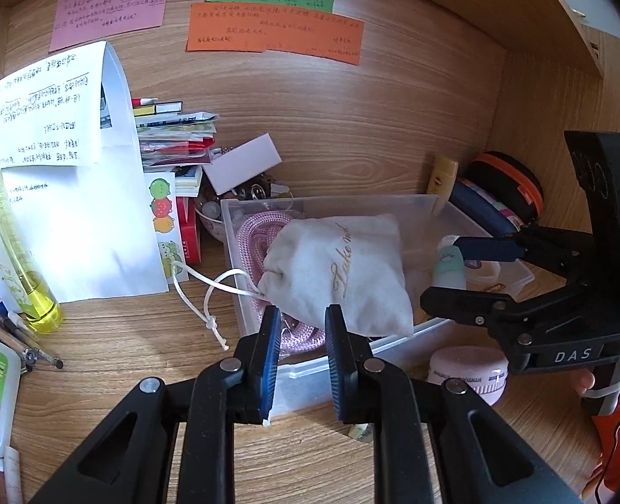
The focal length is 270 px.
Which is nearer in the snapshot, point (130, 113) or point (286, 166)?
point (130, 113)

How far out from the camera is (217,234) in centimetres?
26.7

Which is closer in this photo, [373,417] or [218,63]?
[373,417]

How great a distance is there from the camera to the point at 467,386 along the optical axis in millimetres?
63

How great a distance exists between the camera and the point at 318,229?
0.550 ft

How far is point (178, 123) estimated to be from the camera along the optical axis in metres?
0.19

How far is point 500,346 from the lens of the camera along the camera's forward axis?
0.328 feet

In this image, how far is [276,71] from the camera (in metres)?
0.26

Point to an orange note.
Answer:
(274, 32)

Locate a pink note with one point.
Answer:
(111, 4)

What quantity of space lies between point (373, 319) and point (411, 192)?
369 millimetres

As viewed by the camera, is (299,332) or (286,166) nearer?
(299,332)

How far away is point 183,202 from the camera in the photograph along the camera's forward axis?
20.9 cm

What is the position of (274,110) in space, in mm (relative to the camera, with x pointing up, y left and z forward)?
(169, 42, 291)

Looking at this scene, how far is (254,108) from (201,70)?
8.0 centimetres

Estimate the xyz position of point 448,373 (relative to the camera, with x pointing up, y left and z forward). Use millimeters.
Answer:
(-78, -89, 144)

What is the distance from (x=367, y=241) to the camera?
0.537ft

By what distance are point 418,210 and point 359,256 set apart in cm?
19.6

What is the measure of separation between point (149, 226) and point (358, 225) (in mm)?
165
